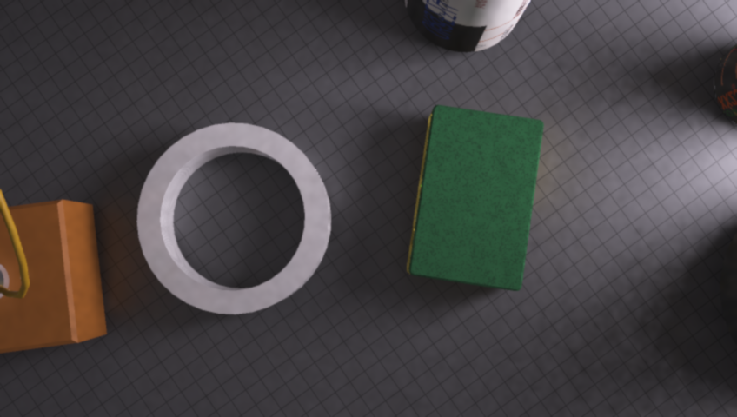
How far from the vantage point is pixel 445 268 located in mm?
367

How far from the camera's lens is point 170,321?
0.398 meters

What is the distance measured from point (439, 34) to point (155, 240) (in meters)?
0.184

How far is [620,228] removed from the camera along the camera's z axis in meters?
0.399

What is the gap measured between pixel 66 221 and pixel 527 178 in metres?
0.235

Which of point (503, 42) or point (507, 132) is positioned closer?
point (507, 132)

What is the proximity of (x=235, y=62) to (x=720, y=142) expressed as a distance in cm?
27.5

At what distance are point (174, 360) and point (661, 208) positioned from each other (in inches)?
11.12

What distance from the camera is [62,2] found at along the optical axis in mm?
410

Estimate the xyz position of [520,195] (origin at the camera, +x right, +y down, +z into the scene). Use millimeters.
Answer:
(78, -6, 369)

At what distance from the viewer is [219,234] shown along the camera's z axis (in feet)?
1.314

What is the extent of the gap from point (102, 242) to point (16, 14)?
140mm

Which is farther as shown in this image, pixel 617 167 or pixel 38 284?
pixel 617 167

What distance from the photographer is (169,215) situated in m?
0.393

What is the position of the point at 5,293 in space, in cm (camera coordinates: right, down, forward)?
(-17.2, 4.0, 34.2)

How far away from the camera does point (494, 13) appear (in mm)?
337

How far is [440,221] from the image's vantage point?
0.369 meters

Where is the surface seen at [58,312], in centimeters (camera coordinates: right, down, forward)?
(-15.3, 5.1, 35.6)

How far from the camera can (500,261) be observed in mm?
367

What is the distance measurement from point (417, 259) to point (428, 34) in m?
0.123
